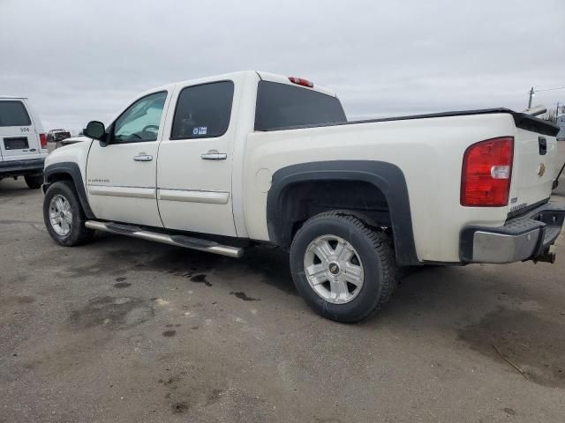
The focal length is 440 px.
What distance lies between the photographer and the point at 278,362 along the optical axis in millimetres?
2742

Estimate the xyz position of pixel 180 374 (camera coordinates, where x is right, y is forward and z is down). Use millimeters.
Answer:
(-608, 2609, 977)

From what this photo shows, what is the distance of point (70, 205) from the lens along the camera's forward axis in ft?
17.6

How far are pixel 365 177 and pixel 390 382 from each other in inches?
50.1

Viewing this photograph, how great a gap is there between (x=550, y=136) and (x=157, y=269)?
3.79 m

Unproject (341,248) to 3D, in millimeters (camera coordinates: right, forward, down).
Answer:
(424, 3158, 265)

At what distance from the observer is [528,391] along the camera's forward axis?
2422 millimetres

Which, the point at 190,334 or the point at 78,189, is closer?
the point at 190,334

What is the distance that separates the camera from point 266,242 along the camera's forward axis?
366 centimetres

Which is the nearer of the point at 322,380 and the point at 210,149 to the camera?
the point at 322,380

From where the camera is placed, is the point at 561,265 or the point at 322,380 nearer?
the point at 322,380

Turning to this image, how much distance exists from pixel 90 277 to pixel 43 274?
52 cm

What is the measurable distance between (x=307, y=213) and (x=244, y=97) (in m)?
1.13

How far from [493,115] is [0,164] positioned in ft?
33.2

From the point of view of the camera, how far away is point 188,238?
163 inches

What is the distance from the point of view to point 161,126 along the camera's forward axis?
428 centimetres

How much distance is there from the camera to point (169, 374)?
2.62m

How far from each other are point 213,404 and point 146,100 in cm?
334

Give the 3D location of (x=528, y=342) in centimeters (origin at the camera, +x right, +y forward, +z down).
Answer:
(168, 299, 90)

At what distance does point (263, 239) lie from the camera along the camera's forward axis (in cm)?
361

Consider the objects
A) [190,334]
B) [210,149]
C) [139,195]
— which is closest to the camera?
[190,334]

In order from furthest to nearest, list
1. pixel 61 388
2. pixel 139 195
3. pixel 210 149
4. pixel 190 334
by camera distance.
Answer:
1. pixel 139 195
2. pixel 210 149
3. pixel 190 334
4. pixel 61 388

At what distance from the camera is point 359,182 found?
3.09 metres
